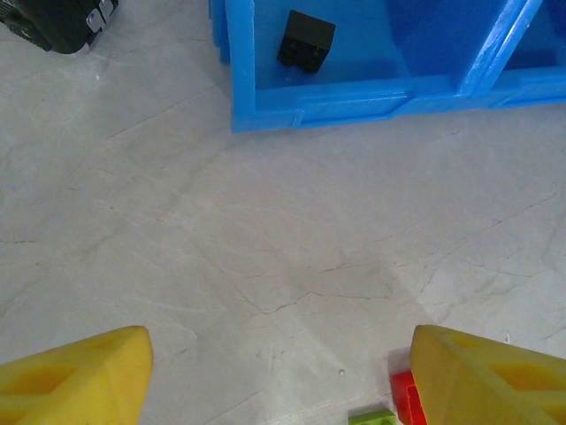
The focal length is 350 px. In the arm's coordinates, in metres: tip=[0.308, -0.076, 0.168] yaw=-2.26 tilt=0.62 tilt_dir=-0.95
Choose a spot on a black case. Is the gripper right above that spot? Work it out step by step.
Black case: pixel (64, 27)
Spot straight below the gripper: (240, 296)
Gap right in the picture ≈ -0.103 m
Gap up in the picture ≈ 0.155 m
Picture right, in the arm's axes = (cos(yaw), sin(yaw)) = (cos(-2.26), sin(-2.26)) = (-0.636, -0.772)
Picture up, in the arm's axes = (-sin(yaw), cos(yaw)) = (0.772, -0.636)
Move = gap right × picture right + gap up × picture up = -0.103 × (-0.636, -0.772) + 0.155 × (0.772, -0.636) = (0.185, -0.019) m
Goal = tip + move = (0.308, -0.076) + (0.185, -0.019) = (0.493, -0.095) m
Length of the move = √(0.185² + (-0.019)²) = 0.186 m
Lined up (within 0.02 m)? 0.186 ≥ 0.02, so no
